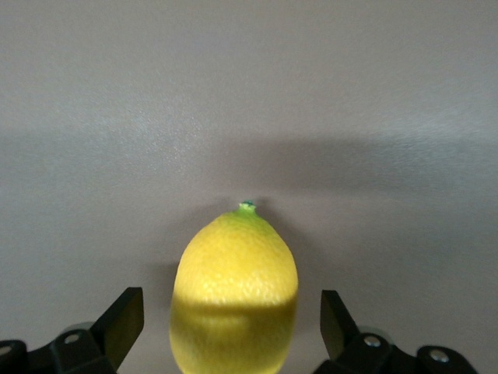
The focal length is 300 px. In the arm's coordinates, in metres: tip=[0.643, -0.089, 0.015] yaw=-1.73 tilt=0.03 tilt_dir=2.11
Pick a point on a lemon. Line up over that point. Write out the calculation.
Lemon: pixel (234, 293)
Going straight down, the gripper lands at: (232, 304)
Offset right in the picture ~ 0.004 m
Offset up in the picture ~ 0.023 m
Picture right, in the arm's axes = (cos(yaw), sin(yaw)) = (cos(-1.73), sin(-1.73)) = (-0.159, -0.987)
Picture up, in the arm's axes = (-sin(yaw), cos(yaw)) = (0.987, -0.159)
Move = offset right * picture right + offset up * picture up = 0.004 * (-0.159, -0.987) + 0.023 * (0.987, -0.159) = (0.022, -0.008) m
Goal = tip + move = (0.643, -0.089) + (0.022, -0.008) = (0.665, -0.097) m
Distance to move = sqrt(0.022**2 + (-0.008)**2) = 0.023 m
Lined up before the move (within 0.02 m)? 0.023 >= 0.02, so no
